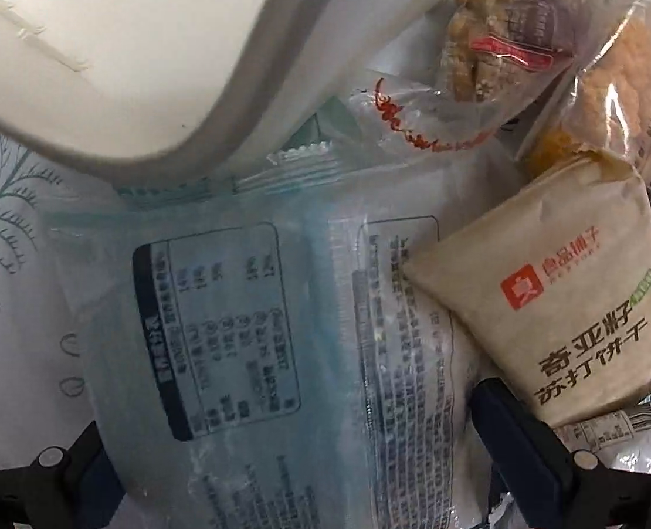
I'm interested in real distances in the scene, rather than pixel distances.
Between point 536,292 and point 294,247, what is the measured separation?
0.233ft

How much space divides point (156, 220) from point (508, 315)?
100mm

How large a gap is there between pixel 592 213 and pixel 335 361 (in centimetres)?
8.8

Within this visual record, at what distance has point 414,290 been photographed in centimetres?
10.1

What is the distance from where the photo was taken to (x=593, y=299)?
0.090m

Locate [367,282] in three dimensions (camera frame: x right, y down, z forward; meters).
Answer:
(0.011, 0.005, 0.097)

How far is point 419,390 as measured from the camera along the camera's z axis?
0.101m

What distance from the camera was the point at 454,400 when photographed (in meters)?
0.105

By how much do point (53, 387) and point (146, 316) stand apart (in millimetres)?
71

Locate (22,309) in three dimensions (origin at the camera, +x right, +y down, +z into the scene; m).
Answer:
(-0.112, 0.015, 0.099)

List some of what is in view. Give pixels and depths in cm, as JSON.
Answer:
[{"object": "white bin", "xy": [130, 27], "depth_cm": 9.0}, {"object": "pale blue packet", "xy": [258, 326], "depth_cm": 8.7}, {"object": "beige cracker pouch", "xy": [559, 304], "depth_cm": 9.3}]

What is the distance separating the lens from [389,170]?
0.100m

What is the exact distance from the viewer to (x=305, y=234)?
92 millimetres

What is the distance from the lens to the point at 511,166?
112mm

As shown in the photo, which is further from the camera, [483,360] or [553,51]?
[483,360]

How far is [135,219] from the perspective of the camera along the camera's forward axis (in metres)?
0.082

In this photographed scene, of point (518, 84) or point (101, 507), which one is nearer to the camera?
point (101, 507)
